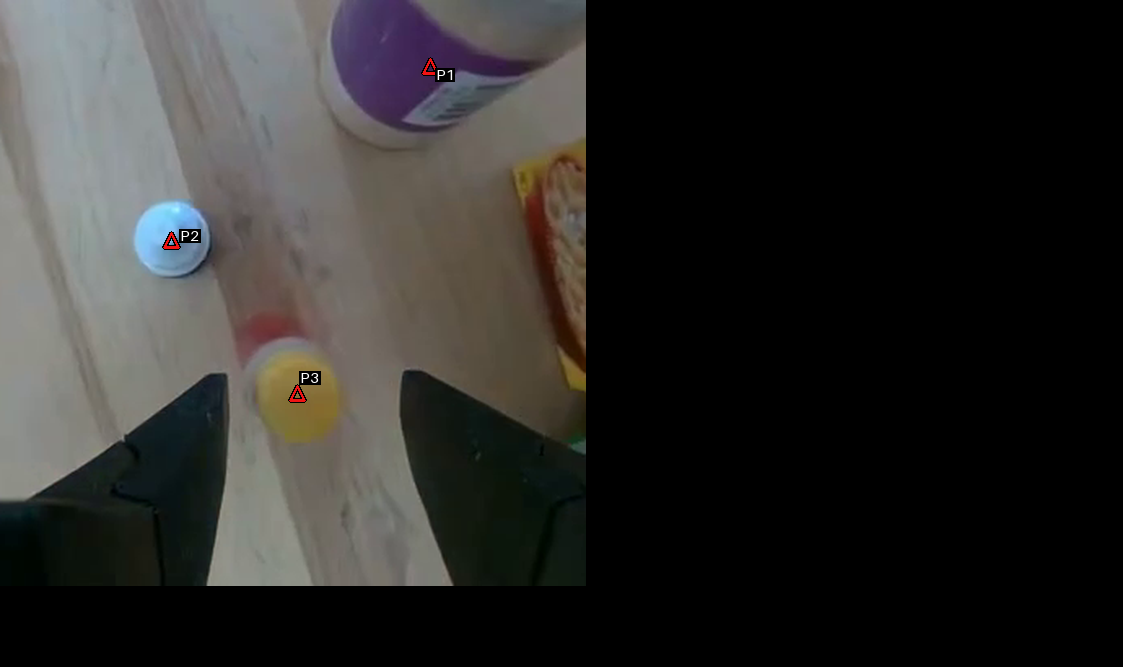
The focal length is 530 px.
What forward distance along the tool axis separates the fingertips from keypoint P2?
1.4 centimeters
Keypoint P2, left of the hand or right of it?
Left
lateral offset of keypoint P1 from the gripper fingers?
2.2 centimeters to the right
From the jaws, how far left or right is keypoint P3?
0.4 centimeters to the left
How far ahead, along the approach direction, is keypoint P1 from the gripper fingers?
1.3 centimeters
